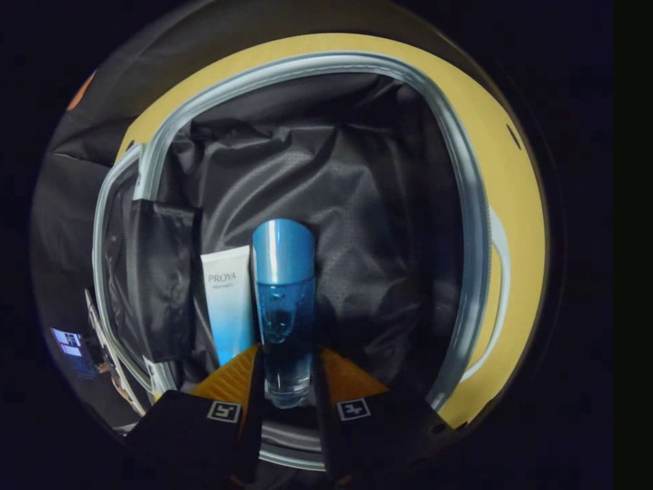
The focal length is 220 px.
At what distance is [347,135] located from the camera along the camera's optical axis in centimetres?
15.5

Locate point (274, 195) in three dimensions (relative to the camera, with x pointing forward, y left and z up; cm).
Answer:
(16.3, 3.8, 4.3)

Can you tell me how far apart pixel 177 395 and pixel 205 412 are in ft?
0.061

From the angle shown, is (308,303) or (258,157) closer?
(308,303)

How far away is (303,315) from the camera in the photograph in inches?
4.95

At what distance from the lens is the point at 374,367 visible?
137mm

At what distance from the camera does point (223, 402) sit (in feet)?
0.212

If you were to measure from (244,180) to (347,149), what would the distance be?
87 mm

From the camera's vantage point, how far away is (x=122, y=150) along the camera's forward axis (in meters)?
0.219

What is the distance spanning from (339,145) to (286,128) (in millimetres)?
53

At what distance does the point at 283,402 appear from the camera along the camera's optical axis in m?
0.118

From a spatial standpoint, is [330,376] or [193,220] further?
[193,220]

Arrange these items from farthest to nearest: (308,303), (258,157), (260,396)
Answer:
(258,157)
(308,303)
(260,396)

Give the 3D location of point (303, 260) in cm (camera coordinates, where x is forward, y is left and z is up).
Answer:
(12.9, 1.3, -1.0)

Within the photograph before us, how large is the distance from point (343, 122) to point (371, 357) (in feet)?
0.667

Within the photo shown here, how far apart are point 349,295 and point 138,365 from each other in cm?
35.3

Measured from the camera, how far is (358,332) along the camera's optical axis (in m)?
0.143

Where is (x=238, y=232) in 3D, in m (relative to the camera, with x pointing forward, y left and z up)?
(0.168, 0.069, 0.013)

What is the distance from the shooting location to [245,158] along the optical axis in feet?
0.564

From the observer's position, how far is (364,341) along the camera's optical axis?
0.467ft

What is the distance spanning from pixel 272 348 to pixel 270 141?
0.181m

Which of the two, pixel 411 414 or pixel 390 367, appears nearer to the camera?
pixel 411 414

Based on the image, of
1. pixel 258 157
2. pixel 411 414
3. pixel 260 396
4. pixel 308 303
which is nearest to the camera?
pixel 411 414
